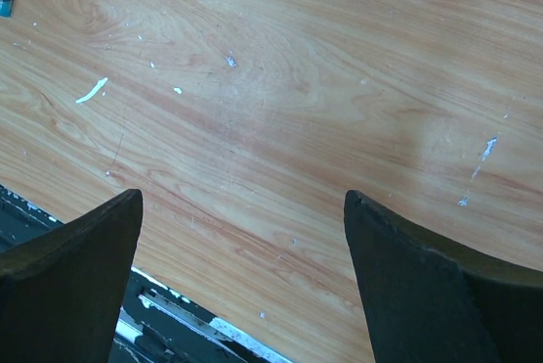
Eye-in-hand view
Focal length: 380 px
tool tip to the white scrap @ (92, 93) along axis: 0.132 metres
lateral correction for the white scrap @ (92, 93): Left 0.108 metres
